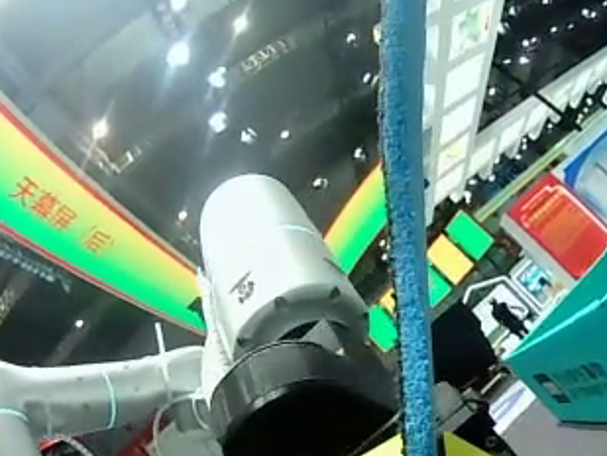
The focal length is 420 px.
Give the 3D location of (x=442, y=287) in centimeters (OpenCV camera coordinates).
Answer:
(271.2, 116.0, 775.6)

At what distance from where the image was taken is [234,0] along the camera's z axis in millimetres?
4968

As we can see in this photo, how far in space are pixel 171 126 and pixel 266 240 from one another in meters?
6.179

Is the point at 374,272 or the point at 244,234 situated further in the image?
the point at 374,272

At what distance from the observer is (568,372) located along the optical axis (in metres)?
0.361

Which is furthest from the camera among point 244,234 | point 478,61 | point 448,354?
point 478,61

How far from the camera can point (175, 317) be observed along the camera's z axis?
25.140ft

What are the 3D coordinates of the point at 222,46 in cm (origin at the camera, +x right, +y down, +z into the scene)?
(-125.8, -251.9, 541.4)

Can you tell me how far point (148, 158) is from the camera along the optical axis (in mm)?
6082

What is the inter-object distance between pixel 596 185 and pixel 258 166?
19.977ft

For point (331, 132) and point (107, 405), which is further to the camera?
point (331, 132)

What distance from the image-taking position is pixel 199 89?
225.30 inches

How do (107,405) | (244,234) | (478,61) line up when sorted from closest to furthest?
(244,234), (107,405), (478,61)

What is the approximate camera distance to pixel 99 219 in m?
5.784

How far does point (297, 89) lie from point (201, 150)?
1769 mm

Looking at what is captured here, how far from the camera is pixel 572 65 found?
6.777m

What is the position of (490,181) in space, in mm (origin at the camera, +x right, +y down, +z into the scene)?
(3776, -1033, 7952)

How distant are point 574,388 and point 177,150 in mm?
6445

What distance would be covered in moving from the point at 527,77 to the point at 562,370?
28.576 ft

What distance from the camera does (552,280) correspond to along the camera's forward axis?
653.7 centimetres

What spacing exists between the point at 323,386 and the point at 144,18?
5629 mm

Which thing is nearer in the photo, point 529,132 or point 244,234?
point 244,234

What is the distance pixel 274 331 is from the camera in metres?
0.241
